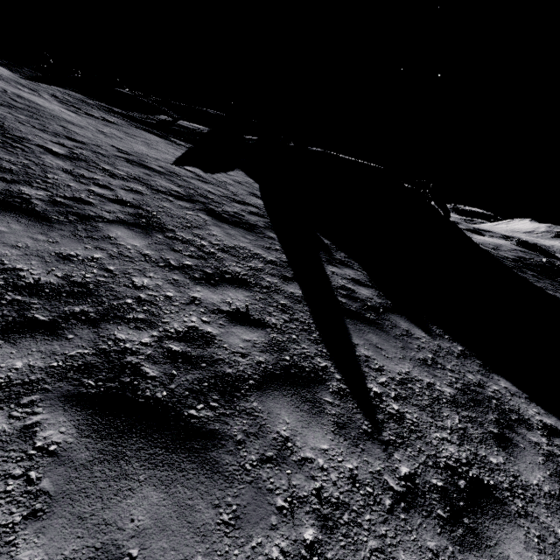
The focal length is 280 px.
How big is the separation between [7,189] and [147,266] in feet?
9.75

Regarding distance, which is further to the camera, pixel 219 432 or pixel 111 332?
pixel 111 332

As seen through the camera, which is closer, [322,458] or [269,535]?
[269,535]

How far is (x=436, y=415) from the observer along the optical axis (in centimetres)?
381

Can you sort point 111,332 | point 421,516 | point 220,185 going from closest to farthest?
point 421,516, point 111,332, point 220,185

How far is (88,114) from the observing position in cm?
1462

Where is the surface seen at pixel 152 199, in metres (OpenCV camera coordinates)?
(-3.18, -2.02, 6.98)

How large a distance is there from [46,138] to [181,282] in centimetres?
767

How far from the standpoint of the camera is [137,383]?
2.61 m

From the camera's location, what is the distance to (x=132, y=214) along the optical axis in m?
5.75

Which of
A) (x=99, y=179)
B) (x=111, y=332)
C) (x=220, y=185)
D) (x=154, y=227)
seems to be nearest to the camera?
(x=111, y=332)

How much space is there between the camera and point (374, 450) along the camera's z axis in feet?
9.67

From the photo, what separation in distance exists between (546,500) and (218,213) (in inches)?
314

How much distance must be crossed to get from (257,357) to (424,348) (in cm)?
365

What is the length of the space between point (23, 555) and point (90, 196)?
5.90 meters

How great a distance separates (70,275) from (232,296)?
83.9 inches

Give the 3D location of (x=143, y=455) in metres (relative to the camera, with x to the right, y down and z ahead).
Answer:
(-1.03, 1.33, 2.12)

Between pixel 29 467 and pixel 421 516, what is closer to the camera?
pixel 29 467

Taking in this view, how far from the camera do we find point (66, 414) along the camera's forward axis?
7.13 feet

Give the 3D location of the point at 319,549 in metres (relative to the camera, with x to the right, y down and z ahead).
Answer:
(0.29, 1.94, 2.02)

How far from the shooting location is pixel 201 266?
4.94 metres

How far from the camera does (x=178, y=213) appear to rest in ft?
22.3

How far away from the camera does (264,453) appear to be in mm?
2479
